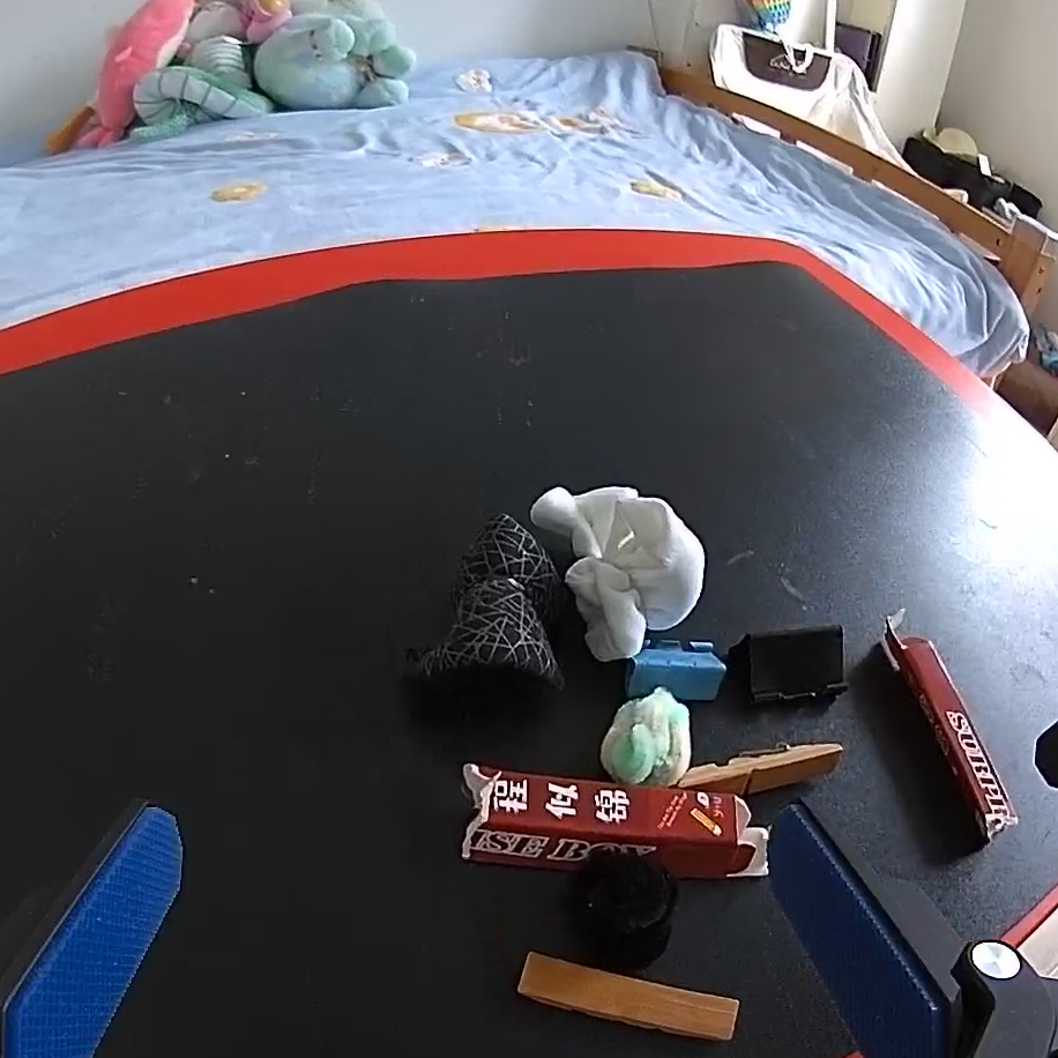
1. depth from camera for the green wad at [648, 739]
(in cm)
approximately 19.7cm
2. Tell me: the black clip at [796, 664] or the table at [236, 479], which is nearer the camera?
the black clip
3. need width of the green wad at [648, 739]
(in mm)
approximately 26mm
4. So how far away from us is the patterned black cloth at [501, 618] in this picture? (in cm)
approximately 20.2cm
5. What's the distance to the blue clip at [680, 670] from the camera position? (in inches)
approximately 8.7in
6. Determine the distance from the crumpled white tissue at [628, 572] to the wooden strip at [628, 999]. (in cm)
approximately 12.7cm
